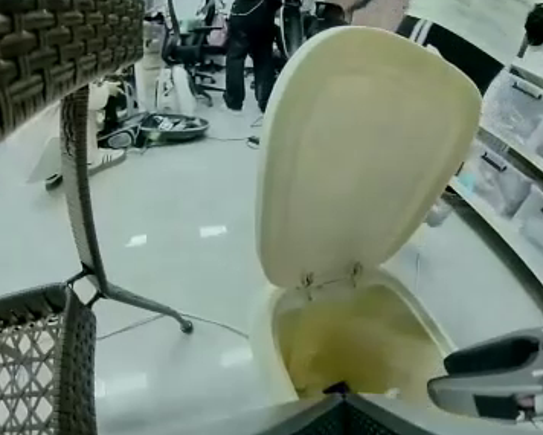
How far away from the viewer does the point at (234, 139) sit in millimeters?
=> 1616 millimetres
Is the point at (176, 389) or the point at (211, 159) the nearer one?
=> The point at (176, 389)
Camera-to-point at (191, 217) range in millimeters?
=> 971 millimetres
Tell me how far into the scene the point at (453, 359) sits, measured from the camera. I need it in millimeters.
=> 146 millimetres
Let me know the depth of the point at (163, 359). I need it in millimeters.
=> 528 millimetres
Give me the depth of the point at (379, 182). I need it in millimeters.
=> 184 millimetres
